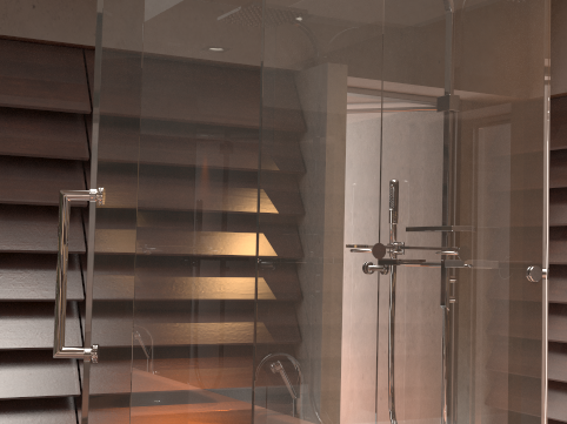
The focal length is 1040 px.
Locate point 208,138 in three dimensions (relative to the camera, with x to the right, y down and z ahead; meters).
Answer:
(-0.24, -0.24, 3.40)

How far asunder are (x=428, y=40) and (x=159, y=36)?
990 mm

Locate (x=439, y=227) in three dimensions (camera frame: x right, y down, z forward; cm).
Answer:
(41, 4, 273)

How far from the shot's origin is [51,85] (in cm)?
425

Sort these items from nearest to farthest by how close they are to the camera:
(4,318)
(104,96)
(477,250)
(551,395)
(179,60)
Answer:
1. (104,96)
2. (477,250)
3. (179,60)
4. (4,318)
5. (551,395)

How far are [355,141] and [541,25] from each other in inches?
28.0

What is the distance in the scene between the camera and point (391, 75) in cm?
267

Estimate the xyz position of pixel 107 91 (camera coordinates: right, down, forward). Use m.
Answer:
(-0.43, -0.29, 2.55)

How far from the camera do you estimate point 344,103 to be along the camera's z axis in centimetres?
261

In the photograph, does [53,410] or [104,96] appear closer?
[104,96]

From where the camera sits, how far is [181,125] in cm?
336

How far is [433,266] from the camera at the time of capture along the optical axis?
8.90 feet

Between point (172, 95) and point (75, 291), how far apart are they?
1220mm

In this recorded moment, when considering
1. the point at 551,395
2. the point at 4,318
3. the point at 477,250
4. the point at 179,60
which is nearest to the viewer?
the point at 477,250

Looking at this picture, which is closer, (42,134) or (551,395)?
(42,134)

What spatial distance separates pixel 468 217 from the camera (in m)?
2.77

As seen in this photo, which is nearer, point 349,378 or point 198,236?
point 349,378

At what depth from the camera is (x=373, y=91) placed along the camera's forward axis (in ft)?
8.69

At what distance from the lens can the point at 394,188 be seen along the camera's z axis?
267 cm

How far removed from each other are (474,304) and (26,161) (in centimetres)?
217

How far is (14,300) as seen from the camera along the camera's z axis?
4.12 meters

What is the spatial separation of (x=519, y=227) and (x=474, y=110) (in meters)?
0.35

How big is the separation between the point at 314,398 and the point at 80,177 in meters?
2.06
